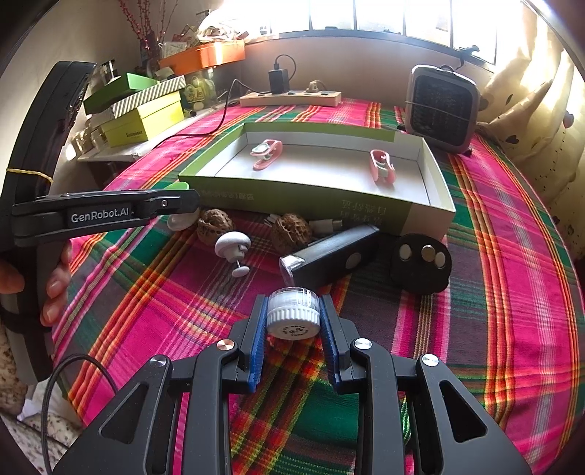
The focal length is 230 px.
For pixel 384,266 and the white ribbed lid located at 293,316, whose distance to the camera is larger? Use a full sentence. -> Between pixel 384,266 and the white ribbed lid located at 293,316, the object deeper in the scene is pixel 384,266.
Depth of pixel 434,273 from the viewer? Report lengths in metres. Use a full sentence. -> The z-distance from the camera to pixel 434,273 is 0.124 metres.
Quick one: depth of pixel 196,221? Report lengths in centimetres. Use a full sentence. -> Seen from the camera, pixel 196,221 lies at a depth of 19.7 centimetres.
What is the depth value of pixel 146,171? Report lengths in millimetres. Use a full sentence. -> The z-distance from the camera to pixel 146,171 is 298 millimetres.
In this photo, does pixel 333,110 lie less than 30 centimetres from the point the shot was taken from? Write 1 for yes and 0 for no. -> 0
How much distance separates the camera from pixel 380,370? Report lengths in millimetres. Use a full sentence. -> Pixel 380,370 lies at roughly 62 millimetres from the camera.
